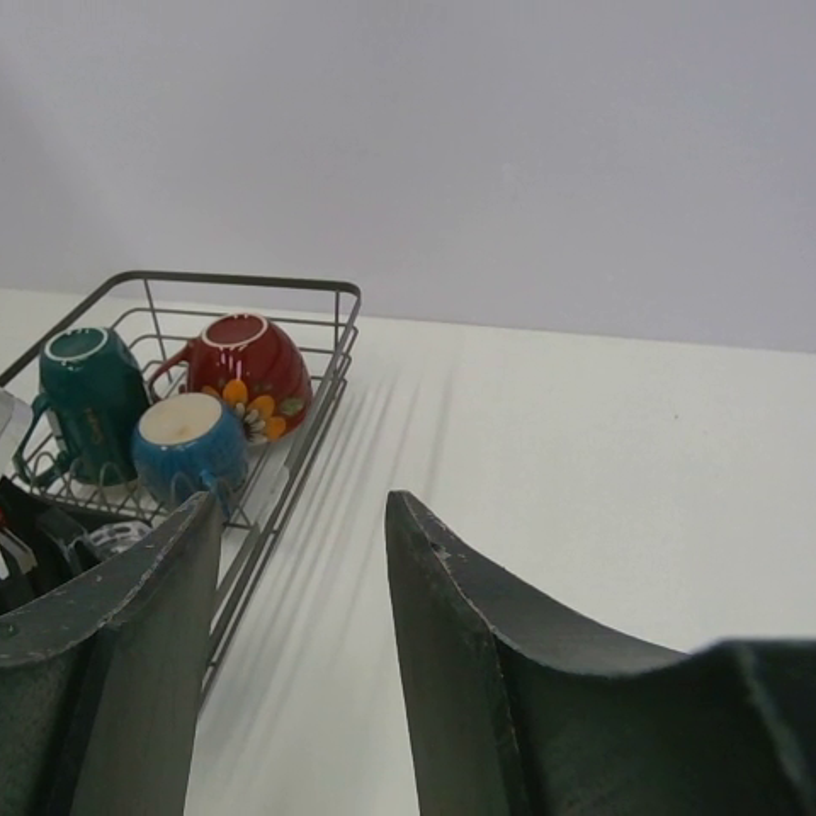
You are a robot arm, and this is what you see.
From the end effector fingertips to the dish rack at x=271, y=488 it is 398 mm.
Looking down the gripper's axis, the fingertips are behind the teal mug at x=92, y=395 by 243 mm.
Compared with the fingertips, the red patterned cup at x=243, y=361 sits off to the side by 54 mm to the left.
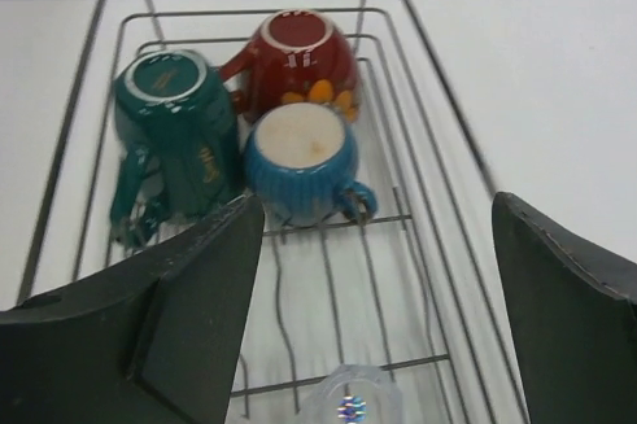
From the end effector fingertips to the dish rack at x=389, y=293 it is 248 mm.
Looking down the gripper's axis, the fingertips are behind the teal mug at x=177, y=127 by 122 mm.
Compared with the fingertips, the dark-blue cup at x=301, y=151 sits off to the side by 51 mm to the left.
